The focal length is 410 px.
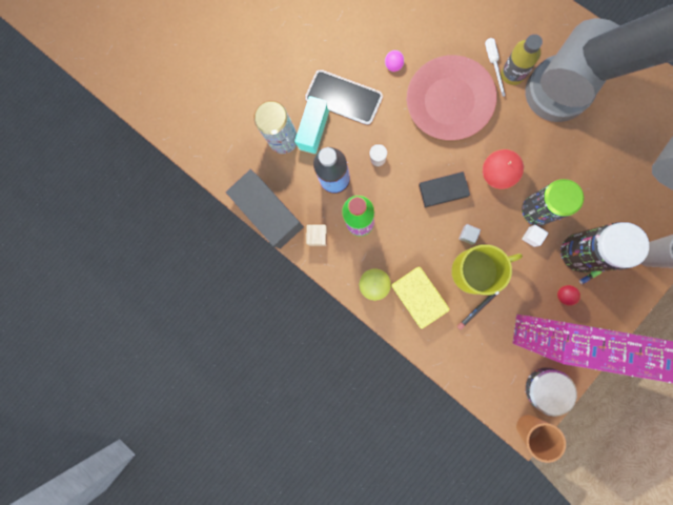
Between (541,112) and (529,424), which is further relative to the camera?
(541,112)

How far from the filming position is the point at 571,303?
780 mm

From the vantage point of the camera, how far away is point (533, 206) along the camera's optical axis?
2.528 feet

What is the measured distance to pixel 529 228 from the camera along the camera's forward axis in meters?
0.83

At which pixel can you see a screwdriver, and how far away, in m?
(494, 59), 0.853 m

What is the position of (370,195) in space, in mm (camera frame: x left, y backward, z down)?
(-73, -866, -123)

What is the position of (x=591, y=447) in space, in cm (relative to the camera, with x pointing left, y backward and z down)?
(-52.2, -83.0, 39.9)

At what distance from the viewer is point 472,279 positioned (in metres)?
0.83

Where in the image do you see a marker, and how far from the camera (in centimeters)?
(476,310), 81.5 centimeters

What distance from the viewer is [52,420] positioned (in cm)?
167.8

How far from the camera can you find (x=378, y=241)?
0.86m

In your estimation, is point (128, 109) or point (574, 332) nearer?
point (574, 332)

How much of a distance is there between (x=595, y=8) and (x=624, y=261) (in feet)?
4.89

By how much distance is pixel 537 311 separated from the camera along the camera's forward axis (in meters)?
0.81

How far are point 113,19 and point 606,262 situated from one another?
1.17 meters

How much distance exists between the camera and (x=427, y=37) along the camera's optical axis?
886 millimetres

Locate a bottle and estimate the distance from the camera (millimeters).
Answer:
(522, 60), 779 millimeters

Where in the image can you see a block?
[312,125]

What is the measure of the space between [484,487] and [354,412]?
0.54 metres

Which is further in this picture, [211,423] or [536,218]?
[211,423]

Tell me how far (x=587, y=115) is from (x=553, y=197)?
26.5 cm
